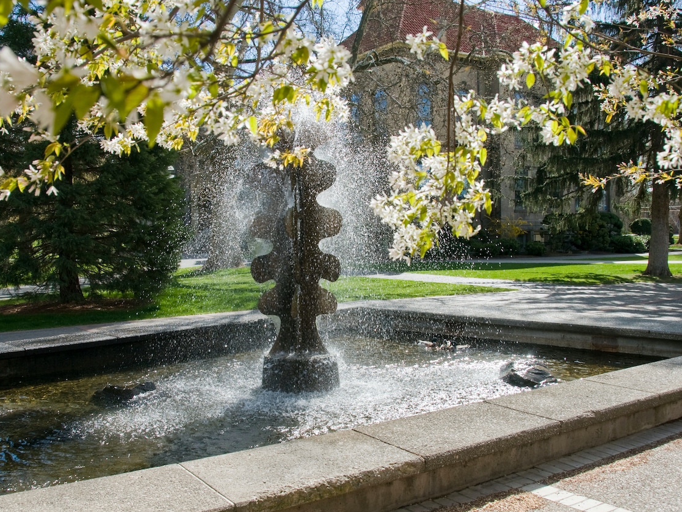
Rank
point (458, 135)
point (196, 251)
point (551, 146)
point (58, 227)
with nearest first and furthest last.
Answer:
1. point (458, 135)
2. point (58, 227)
3. point (551, 146)
4. point (196, 251)

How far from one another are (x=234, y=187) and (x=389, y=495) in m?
9.44

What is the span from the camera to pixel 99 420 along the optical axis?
5.92 m

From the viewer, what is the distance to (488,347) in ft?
30.6

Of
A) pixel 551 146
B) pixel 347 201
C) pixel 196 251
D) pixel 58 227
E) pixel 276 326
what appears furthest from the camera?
pixel 196 251

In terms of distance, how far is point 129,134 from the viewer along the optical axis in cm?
475

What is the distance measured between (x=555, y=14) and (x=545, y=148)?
14.9 meters

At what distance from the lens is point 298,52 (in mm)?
3256

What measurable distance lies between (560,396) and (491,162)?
26.0 m

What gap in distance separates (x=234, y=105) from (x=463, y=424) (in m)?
2.70

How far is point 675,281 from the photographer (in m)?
18.7

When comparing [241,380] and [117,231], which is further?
[117,231]

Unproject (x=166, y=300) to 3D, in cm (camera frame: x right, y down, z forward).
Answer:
(-409, 104, 1508)

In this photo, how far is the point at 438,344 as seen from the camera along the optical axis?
375 inches

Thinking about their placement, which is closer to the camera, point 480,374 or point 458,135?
point 458,135

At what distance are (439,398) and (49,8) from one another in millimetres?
5528

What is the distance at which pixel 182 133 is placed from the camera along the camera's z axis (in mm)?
5128

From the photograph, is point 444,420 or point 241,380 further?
point 241,380

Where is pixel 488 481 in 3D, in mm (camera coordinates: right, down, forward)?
(906, 1382, 4006)

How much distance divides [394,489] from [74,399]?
14.4 feet

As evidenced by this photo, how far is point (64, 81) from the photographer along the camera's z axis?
1575 mm

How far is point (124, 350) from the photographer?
28.0 feet

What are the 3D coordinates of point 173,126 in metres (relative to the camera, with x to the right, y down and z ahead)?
(-1.22, -0.94, 4.73)
